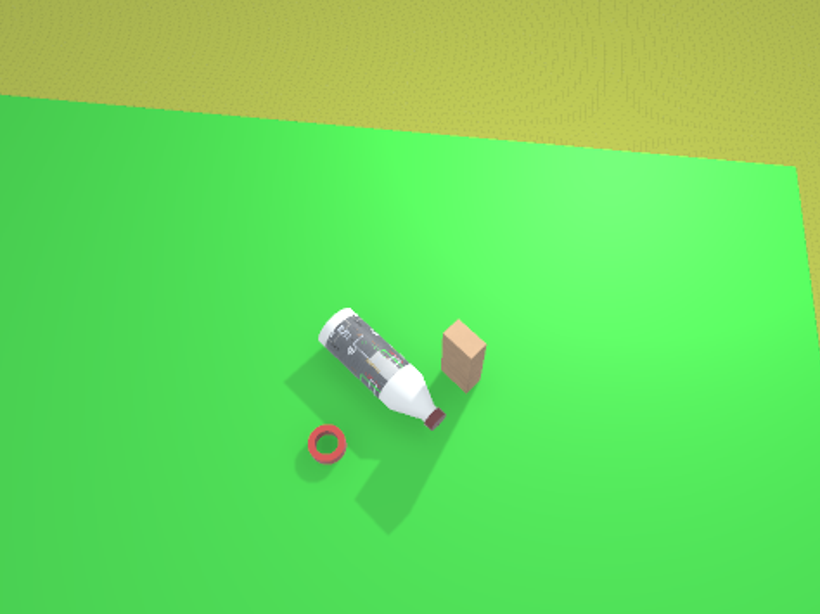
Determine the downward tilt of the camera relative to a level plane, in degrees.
65

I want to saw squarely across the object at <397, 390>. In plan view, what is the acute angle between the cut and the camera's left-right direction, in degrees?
42

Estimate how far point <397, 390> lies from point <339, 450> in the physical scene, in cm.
11.2

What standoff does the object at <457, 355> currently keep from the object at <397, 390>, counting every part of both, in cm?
3.3

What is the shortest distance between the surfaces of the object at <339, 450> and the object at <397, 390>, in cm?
6.6

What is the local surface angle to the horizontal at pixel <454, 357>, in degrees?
89

